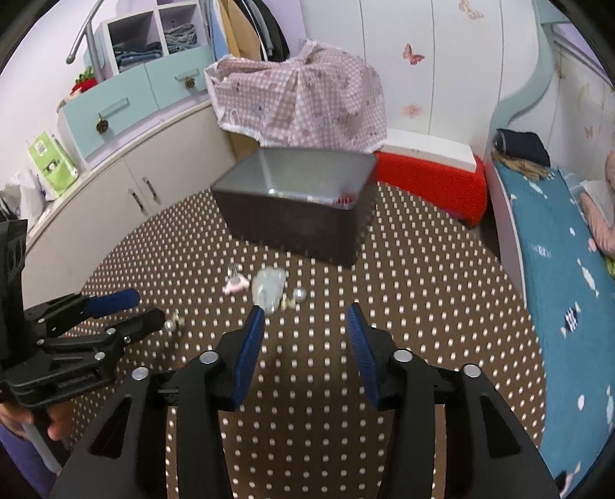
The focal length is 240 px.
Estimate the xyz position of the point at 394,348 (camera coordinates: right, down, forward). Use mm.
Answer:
(36, 36, 83)

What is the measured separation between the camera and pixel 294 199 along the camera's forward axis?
0.18m

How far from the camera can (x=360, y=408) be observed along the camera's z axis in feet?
0.43

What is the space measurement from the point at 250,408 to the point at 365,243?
0.18 m

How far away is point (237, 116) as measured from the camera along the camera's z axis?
2.736ft

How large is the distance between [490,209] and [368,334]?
1.56m

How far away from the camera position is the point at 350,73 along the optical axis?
844mm

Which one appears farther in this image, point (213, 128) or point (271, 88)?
point (213, 128)

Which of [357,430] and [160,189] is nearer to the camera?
[357,430]

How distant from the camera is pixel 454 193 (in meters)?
1.02

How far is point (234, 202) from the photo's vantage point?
21.1cm

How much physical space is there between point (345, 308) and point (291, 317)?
4.4 cm

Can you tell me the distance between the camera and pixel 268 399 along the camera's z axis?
144 millimetres

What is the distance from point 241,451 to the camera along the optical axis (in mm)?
118

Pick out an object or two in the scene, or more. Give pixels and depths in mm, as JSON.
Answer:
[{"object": "grey box", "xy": [296, 204], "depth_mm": 178}]

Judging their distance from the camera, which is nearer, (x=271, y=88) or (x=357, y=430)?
(x=357, y=430)

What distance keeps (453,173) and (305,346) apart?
46.33 inches

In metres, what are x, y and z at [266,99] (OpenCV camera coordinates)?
(-0.130, -0.564, 0.714)
